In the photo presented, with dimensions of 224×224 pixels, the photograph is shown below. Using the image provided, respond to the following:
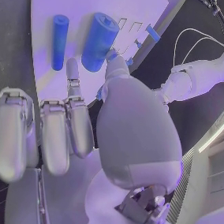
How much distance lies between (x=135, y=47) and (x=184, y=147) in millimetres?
1157

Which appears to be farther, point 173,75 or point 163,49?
point 163,49

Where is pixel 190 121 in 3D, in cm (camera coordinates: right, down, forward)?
(75.8, 10.4, 90.1)

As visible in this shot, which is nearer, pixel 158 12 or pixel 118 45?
pixel 118 45

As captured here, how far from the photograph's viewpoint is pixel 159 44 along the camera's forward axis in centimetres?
68.8

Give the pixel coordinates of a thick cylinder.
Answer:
(100, 40)

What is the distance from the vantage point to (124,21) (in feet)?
0.435

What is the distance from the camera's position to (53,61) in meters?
0.092

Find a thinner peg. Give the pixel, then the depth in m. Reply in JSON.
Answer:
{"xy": [59, 40], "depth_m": 0.075}

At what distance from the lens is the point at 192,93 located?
34.2 cm

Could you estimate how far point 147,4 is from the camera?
16.6 cm

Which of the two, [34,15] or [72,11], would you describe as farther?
[72,11]

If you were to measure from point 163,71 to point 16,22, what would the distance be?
88.5 cm

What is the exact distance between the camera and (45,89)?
5.33 inches

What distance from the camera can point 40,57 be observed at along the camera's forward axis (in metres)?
0.087

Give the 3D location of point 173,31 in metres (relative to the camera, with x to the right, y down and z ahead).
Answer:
(0.442, -0.415, 0.590)

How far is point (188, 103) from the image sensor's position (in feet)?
2.775

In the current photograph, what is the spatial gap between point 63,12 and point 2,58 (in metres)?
0.066
